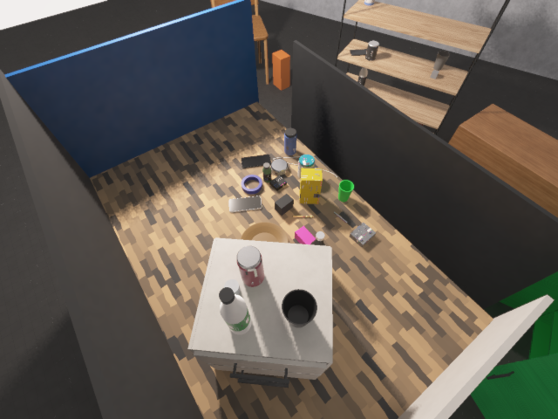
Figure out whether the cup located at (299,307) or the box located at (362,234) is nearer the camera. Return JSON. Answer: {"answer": "cup"}
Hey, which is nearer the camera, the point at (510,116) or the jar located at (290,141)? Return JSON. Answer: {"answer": "jar located at (290,141)"}
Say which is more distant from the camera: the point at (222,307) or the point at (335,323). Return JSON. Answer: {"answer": "point at (335,323)"}
